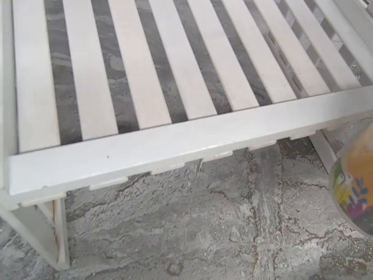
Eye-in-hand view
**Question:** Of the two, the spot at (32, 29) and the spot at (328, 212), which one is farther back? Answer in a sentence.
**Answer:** Measured from the camera, the farther of the spot at (32, 29) and the spot at (328, 212) is the spot at (328, 212).

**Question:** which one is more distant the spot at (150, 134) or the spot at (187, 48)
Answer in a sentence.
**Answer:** Between the spot at (150, 134) and the spot at (187, 48), the more distant from the lens is the spot at (187, 48).

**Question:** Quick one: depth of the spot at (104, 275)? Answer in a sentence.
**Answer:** From where the picture was taken, the spot at (104, 275) is about 269 millimeters away.

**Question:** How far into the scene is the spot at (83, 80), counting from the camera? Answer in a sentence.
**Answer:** The scene depth at the spot at (83, 80) is 203 millimeters.

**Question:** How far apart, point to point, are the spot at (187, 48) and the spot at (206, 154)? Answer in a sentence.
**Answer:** The estimated distance from the spot at (206, 154) to the spot at (187, 48) is 87 millimeters.

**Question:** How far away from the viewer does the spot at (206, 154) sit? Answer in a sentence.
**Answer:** Relative to the camera, the spot at (206, 154) sits at a depth of 179 millimeters.

